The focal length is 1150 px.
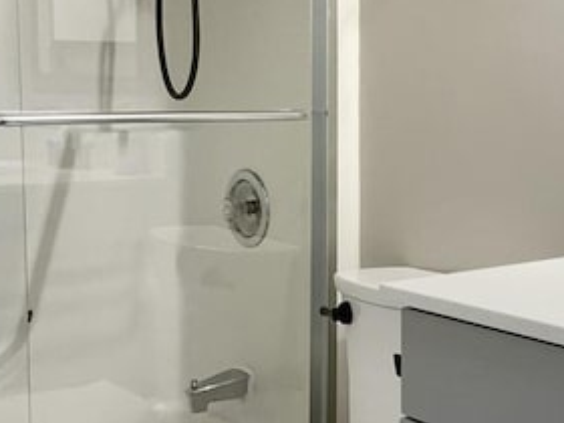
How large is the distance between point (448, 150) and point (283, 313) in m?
0.52

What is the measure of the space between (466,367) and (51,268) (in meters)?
1.14

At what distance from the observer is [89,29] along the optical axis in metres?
2.22

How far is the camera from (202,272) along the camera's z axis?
92.4 inches

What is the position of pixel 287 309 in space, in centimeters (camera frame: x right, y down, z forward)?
(1, 20, 242)

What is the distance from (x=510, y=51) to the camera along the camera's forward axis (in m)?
1.99

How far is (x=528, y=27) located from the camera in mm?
1944

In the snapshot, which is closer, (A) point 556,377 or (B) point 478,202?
(A) point 556,377

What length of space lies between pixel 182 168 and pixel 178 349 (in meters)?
0.36

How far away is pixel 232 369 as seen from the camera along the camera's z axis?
93.8 inches

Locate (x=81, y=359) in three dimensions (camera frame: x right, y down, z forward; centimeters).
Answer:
(-37, 28, 224)

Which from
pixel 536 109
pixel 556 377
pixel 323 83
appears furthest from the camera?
pixel 323 83

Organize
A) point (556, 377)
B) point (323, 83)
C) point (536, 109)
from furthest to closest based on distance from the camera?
point (323, 83) → point (536, 109) → point (556, 377)

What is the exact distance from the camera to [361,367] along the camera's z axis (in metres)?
2.08

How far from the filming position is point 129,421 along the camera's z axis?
228 centimetres

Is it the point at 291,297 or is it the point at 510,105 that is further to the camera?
the point at 291,297

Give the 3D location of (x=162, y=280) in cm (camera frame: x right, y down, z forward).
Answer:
(-23, 14, 231)

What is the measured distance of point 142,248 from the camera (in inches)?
90.5

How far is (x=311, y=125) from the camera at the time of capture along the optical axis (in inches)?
94.1

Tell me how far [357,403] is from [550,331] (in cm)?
101

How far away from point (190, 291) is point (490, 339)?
119 centimetres

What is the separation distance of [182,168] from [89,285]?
285 millimetres
